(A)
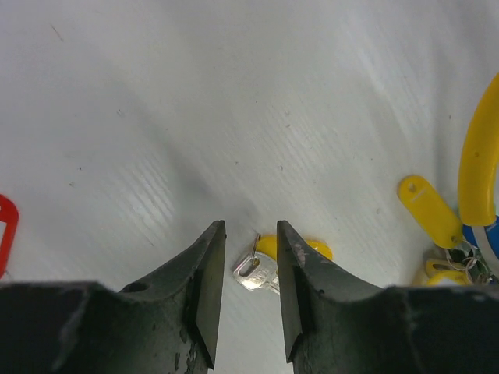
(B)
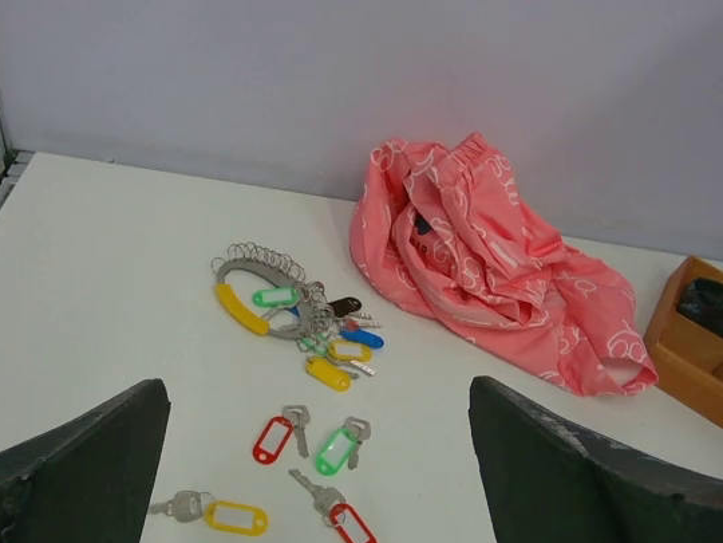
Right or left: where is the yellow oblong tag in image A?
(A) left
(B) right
B
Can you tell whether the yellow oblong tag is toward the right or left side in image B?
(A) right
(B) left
B
